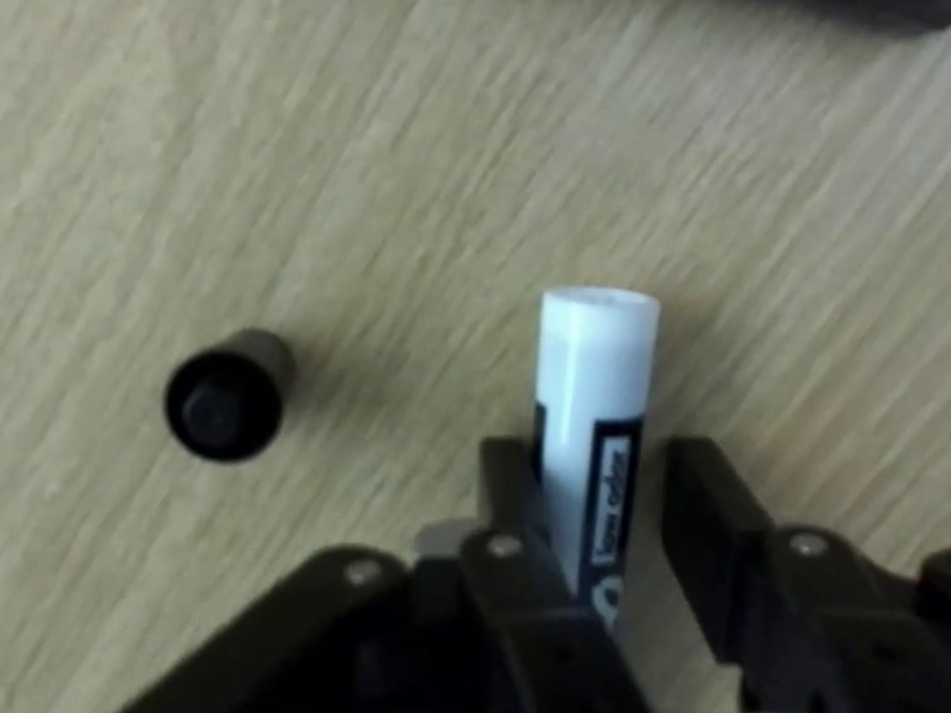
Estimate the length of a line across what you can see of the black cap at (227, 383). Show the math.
Actual size ≈ 1.8 cm
Opposite edges: (209, 349), (262, 448)
Size in pixels = √((262 - 209)² + (448 - 349)²) = 112 px
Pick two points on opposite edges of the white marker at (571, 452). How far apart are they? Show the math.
Actual size ≈ 1.8 cm
Opposite edges: (533, 447), (638, 461)
Size in pixels = √((638 - 533)² + (461 - 447)²) = 106 px
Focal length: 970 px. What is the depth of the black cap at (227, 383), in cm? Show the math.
Distance from the camera = focal length × actual size / size in pixels = 970 × 1.8 / 112 = 15.6 cm
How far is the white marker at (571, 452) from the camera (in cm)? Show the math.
Distance from the camera = focal length × actual size / size in pixels = 970 × 1.8 / 106 = 16.5 cm
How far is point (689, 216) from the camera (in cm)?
16.9
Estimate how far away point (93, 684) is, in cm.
19.9
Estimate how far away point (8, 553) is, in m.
0.193
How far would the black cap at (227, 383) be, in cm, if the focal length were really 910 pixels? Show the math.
Distance from the camera = focal length × actual size / size in pixels = 910 × 1.8 / 112 = 14.6 cm
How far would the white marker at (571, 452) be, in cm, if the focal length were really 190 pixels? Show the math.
Distance from the camera = focal length × actual size / size in pixels = 190 × 1.8 / 106 = 3.2 cm
